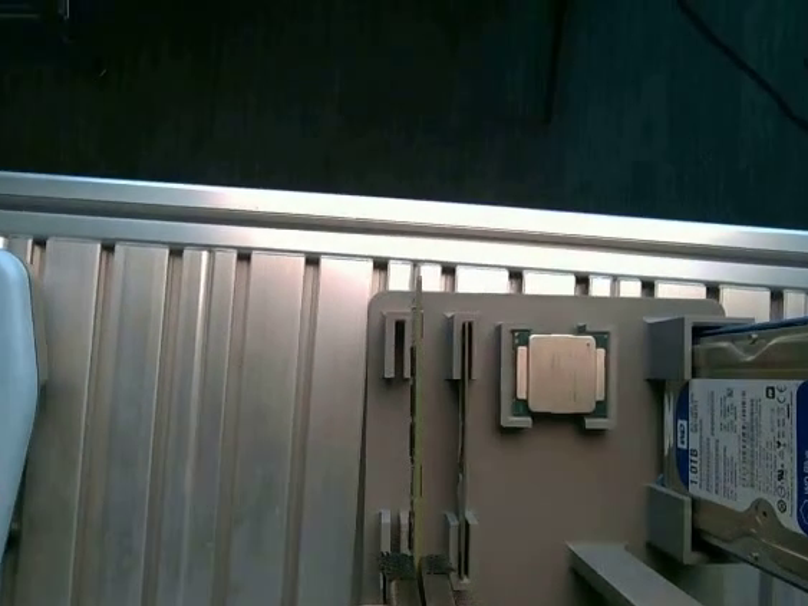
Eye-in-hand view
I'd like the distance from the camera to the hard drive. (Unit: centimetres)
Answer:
23.8
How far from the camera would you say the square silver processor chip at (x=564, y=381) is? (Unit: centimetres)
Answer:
30.7
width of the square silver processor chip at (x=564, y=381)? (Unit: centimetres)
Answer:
4.1
